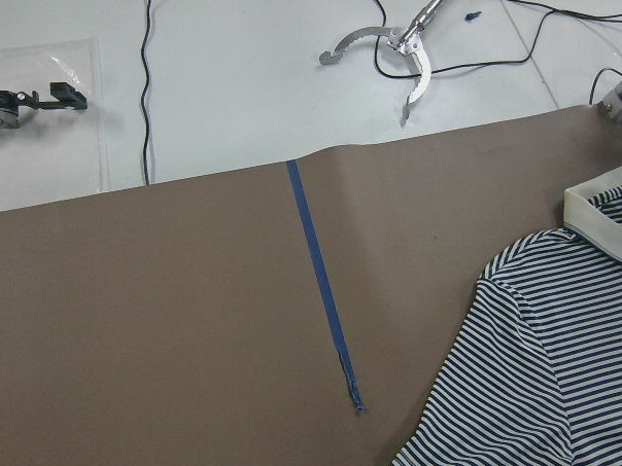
**Question:** Taking pixel x=264, y=191 as the reference, how far behind it is pixel x=45, y=59 in depth? [centimeters] Leave out the unit.
**Answer:** 16.2

**Question:** camera to pixel x=436, y=336 distance pls
[centimeters] Leave out the unit.
**Answer:** 43.9

**Question:** Estimate the distance between the camera and pixel x=525, y=424. [centimeters] Leave out the unit.
**Answer:** 41.2

**Question:** How far from the camera would you say pixel x=55, y=214 is? [centimeters] Leave out the unit.
**Answer:** 45.9

**Question:** Next, the distance between pixel x=217, y=51 and pixel x=525, y=424. [centimeters] Leave out the unit.
**Answer:** 58.5

**Question:** please estimate depth for pixel x=140, y=276
[centimeters] Leave out the unit.
**Answer:** 44.1

**Question:** Tell me the distance from the camera to pixel x=217, y=51. [centimeters] Leave out the unit.
**Answer:** 67.1

